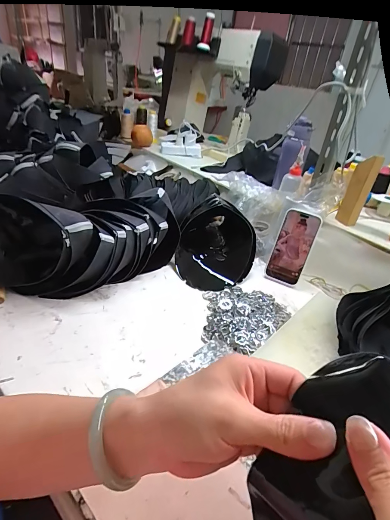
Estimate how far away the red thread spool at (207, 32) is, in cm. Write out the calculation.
Edge pixels: (209, 11), (202, 51)
Physical size ≈ 15.6 cm
Apparent size = sqrt((209 - 202)^2 + (51 - 11)^2) = 41 px
Focal length ≈ 310 px
Depth = focal length * physical size / apparent size = 310 * 15.6 / 41 = 118.0 cm
